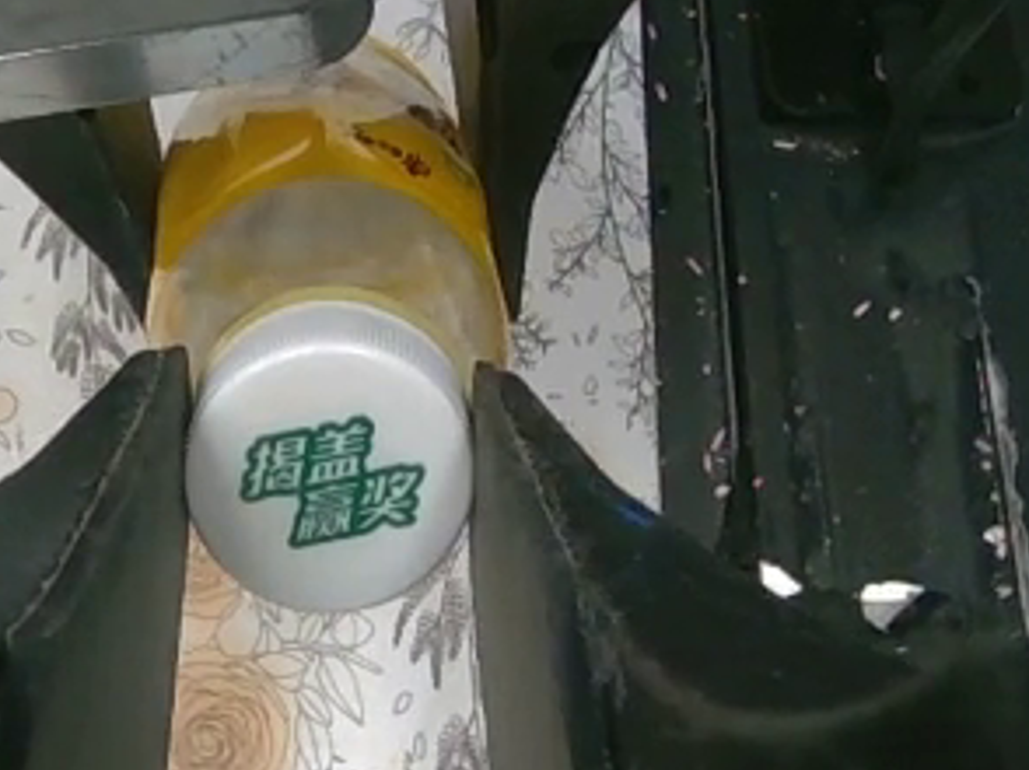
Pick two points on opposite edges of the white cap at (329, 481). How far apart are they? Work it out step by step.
Physical size ≈ 3.2 cm
Edge pixels: (329, 302), (329, 610)
Size in the image = 610 − 302 = 308 px
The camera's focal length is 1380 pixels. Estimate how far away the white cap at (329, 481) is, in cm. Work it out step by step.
Depth = focal length × physical size ÷ size in the image = 1380 × 3.2 ÷ 308 = 14.3 cm
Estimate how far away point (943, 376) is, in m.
0.352
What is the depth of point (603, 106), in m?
0.381
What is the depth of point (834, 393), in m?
0.352
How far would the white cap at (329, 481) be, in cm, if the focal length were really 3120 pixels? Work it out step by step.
Depth = focal length × physical size ÷ size in the image = 3120 × 3.2 ÷ 308 = 32.4 cm
